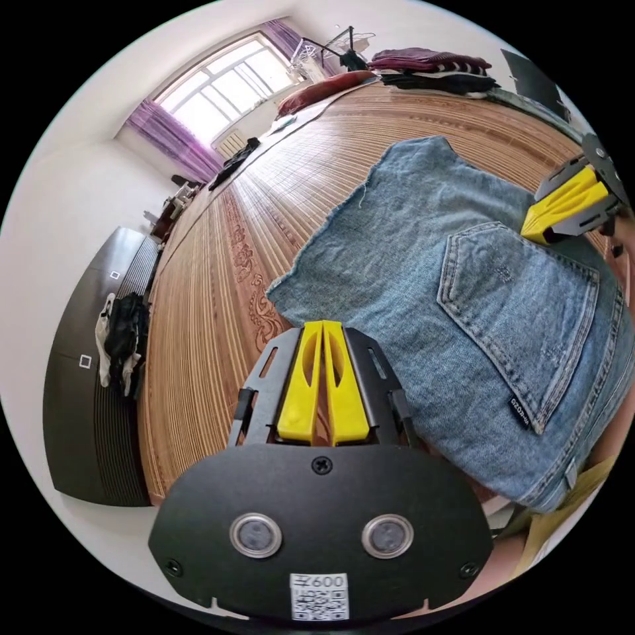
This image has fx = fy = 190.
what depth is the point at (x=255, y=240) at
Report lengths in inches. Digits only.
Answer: 19.7
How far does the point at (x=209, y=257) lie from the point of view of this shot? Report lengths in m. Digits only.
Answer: 0.653
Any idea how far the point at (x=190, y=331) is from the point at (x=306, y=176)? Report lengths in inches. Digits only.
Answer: 25.6
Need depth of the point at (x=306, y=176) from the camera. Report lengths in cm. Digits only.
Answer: 50.6
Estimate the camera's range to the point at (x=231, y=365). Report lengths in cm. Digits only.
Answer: 38.7
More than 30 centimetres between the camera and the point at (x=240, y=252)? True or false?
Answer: True
